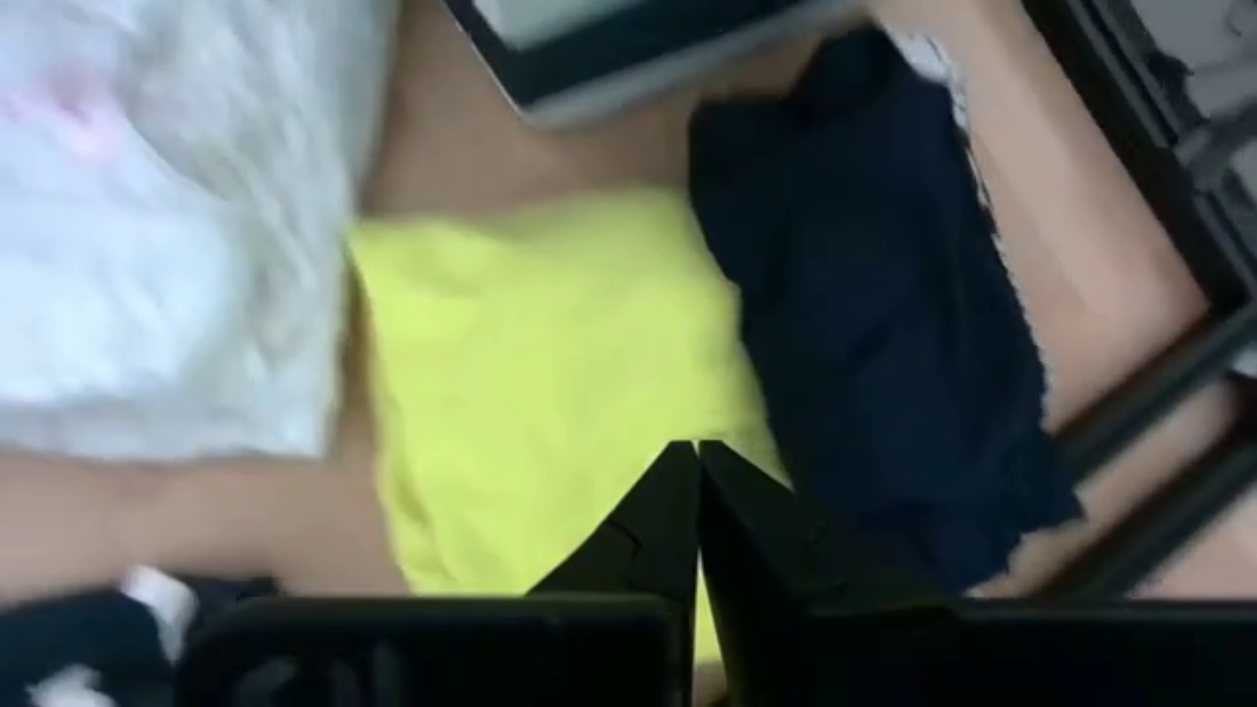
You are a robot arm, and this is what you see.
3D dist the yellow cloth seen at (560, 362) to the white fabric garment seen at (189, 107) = 16.2 cm.
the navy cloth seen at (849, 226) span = 20.8 cm.
